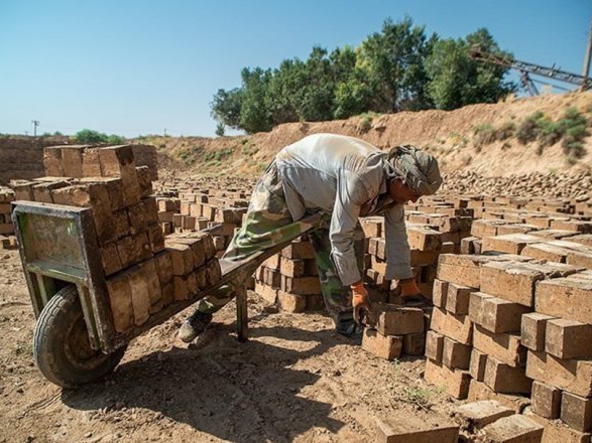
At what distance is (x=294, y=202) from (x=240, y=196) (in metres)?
4.14

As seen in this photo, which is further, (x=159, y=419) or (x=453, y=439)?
(x=159, y=419)

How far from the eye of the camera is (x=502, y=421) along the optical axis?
7.41 feet

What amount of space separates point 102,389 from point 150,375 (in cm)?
34

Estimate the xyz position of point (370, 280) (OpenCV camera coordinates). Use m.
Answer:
(0.76, 0.60, 4.29)

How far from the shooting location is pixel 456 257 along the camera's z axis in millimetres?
3040

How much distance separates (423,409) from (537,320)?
3.07 feet

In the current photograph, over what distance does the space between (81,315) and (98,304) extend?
349mm

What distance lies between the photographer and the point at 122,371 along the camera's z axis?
3164 millimetres

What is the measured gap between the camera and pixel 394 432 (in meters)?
2.03

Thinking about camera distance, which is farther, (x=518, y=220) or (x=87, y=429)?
(x=518, y=220)

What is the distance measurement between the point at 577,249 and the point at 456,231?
121 centimetres

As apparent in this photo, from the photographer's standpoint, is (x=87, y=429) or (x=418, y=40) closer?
(x=87, y=429)

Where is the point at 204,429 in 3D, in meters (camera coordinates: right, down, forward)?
(-0.56, 1.26, 2.51)

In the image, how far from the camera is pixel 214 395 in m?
2.87

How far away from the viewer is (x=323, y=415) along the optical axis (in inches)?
105

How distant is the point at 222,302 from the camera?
372 cm

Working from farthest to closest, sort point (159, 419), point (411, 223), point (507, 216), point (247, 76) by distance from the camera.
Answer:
point (247, 76) → point (507, 216) → point (411, 223) → point (159, 419)

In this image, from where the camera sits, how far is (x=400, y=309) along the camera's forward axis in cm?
341

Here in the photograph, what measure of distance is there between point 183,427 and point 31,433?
90cm

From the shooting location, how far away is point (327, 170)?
3.50 m

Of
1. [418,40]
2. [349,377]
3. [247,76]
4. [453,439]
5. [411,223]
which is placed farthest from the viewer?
[247,76]

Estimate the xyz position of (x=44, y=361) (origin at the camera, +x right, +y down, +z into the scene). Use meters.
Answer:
(-1.57, 0.88, 2.58)
